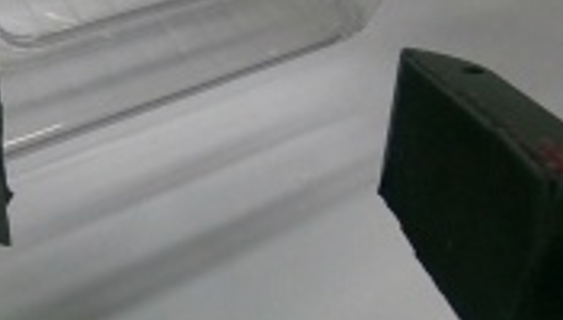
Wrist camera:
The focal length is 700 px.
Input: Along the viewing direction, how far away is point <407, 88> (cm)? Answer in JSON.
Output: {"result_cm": 10.6}
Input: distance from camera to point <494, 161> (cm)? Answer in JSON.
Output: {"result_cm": 8.8}
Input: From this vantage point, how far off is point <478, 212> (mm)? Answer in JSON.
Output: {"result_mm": 92}
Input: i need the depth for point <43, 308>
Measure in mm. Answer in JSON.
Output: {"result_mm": 134}
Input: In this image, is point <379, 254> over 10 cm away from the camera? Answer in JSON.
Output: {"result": true}
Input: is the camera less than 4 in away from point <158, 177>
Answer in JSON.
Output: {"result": false}
